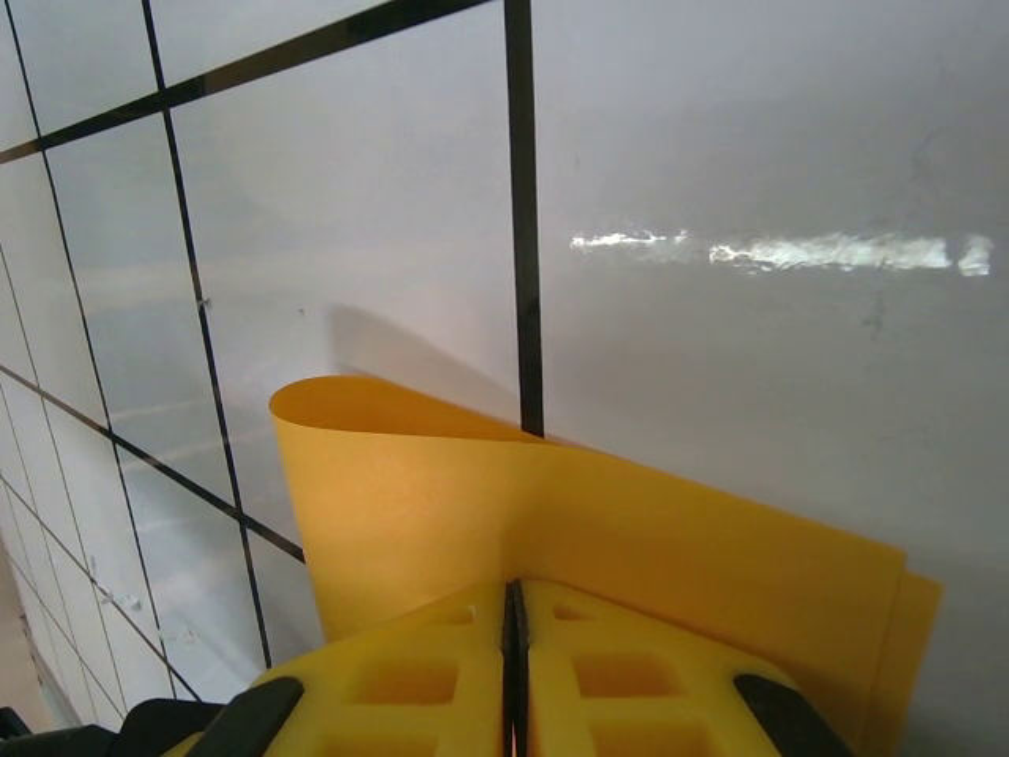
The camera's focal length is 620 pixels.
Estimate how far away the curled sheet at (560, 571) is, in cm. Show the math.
True size: about 8.9 cm
Edges: (290, 490), (914, 678)
Size in the image = sqrt((914 - 290)^2 + (678 - 490)^2) = 652 px
Depth = focal length * true size / size in the image = 620 * 8.9 / 652 = 8.5 cm
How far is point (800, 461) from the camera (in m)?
0.061
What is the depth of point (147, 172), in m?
0.147
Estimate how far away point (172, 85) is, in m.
0.128
